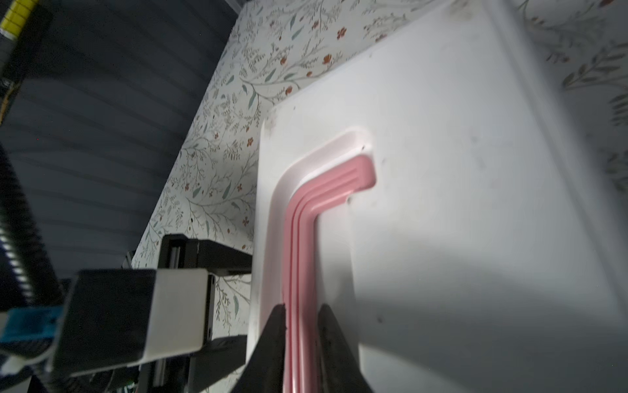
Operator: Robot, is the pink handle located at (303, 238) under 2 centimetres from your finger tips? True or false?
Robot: False
